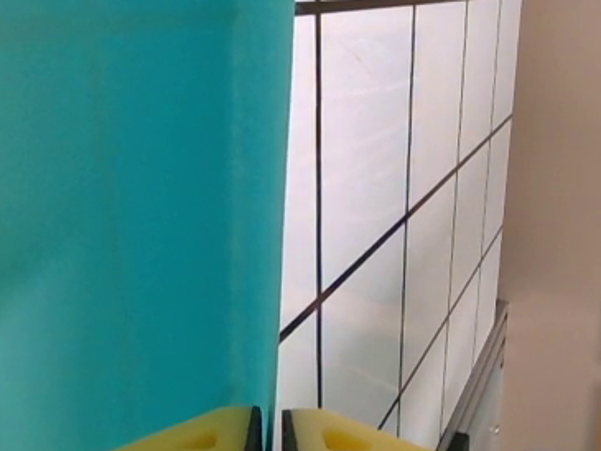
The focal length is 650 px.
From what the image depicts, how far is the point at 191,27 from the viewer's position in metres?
0.144

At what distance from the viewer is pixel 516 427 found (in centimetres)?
73.4

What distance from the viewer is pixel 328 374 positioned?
0.828 feet

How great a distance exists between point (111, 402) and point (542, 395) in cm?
65.7

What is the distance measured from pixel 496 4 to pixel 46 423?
41.5 cm

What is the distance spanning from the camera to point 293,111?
0.195 meters

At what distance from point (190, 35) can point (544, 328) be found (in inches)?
24.39

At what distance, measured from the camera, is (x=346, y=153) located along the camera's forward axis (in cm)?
23.8

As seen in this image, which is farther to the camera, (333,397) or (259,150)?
(333,397)

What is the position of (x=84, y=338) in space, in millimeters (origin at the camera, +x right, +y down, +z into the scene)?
(-43, 22, 128)

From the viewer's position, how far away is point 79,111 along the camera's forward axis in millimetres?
117

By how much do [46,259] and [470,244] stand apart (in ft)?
1.291

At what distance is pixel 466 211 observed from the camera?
44.6 cm

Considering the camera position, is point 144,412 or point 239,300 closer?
point 144,412

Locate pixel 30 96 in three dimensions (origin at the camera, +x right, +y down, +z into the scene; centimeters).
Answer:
(-4.6, -2.2, 10.7)

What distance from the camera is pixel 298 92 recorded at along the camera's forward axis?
0.196 meters
